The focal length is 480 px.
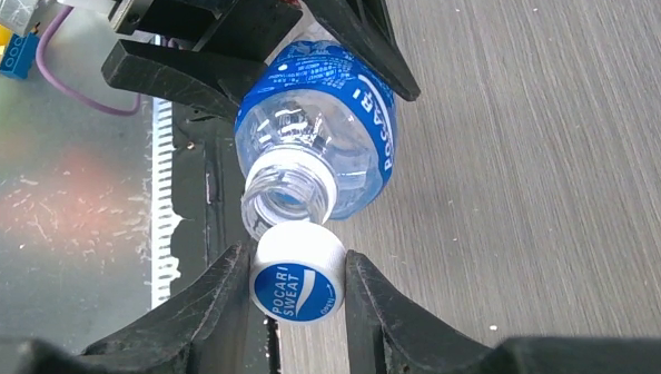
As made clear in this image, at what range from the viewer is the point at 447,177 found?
1.485ft

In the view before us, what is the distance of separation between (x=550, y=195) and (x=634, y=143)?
0.269 ft

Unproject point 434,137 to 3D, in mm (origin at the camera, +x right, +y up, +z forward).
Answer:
(99, 47, 468)

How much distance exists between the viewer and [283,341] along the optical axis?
0.444 m

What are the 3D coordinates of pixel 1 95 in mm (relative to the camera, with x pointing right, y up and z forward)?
(-460, 128, 649)

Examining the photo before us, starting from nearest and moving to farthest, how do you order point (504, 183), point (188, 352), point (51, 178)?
point (188, 352)
point (504, 183)
point (51, 178)

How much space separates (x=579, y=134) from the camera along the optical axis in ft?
1.425

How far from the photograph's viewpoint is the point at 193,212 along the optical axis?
1.670ft

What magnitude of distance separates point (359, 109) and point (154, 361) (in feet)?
0.448

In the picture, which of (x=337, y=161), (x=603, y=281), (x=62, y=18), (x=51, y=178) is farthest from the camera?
(x=62, y=18)

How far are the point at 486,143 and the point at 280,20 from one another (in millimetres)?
263

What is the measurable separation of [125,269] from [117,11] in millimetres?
367

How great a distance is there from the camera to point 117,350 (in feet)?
0.226

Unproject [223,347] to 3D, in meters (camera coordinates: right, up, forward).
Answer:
(-0.023, -0.034, 0.099)

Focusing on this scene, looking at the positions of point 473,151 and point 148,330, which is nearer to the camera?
point 148,330

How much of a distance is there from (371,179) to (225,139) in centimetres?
36.5

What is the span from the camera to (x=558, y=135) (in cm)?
43.9

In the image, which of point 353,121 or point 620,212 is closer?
point 353,121

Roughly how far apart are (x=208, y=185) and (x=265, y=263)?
0.397 meters

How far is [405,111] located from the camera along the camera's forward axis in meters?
0.485

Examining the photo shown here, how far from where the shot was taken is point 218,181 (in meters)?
0.515

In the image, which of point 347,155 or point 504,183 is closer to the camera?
point 347,155

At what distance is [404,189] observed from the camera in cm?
46.0
